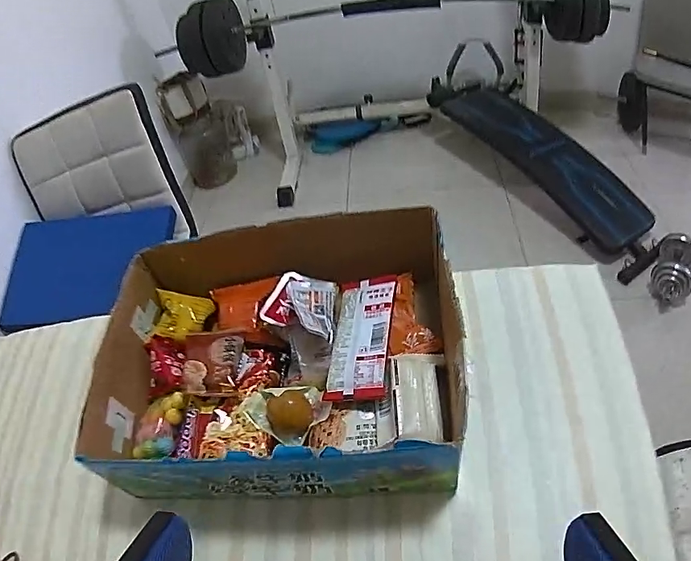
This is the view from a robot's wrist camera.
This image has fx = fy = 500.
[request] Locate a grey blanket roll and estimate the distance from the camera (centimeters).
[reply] Not found.
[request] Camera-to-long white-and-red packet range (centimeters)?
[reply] 45.7 cm.
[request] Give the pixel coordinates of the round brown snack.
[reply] [290, 410]
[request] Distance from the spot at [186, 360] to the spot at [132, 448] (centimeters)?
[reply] 10.9 cm.
